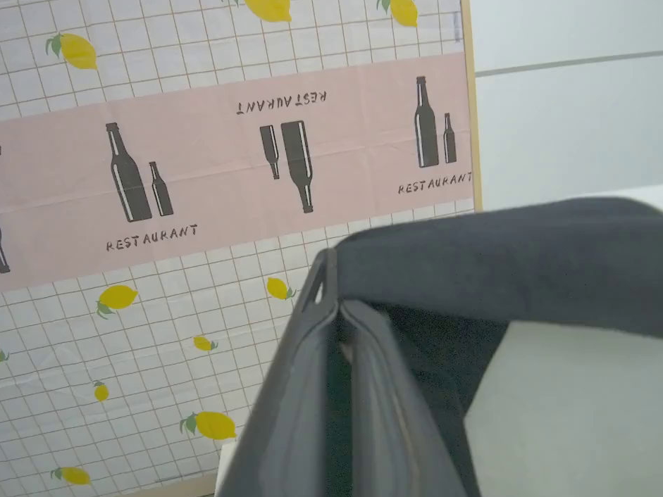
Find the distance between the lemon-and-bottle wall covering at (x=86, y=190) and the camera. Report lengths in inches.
It's about 24.2 inches away.
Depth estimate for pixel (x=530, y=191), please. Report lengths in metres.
Pixel (x=530, y=191) sits about 0.894 metres away.
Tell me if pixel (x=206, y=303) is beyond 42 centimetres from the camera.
Yes
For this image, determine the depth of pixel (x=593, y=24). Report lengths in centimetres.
It's about 80.9 centimetres away.
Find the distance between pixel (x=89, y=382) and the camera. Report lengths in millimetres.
Approximately 711 millimetres.
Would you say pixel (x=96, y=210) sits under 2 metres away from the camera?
Yes
